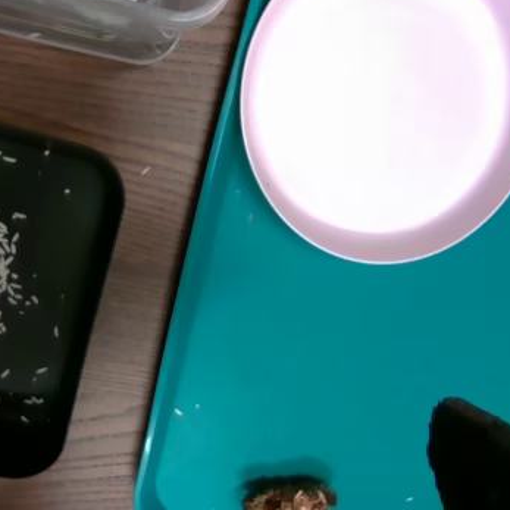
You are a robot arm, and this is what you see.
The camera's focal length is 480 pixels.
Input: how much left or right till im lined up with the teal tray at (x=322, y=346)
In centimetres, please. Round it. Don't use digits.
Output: right: eight centimetres
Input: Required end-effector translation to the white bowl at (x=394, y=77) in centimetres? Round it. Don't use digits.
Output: right: eleven centimetres; up: four centimetres; forward: twenty-three centimetres
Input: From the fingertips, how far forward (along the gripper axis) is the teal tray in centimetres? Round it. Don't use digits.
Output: nineteen centimetres
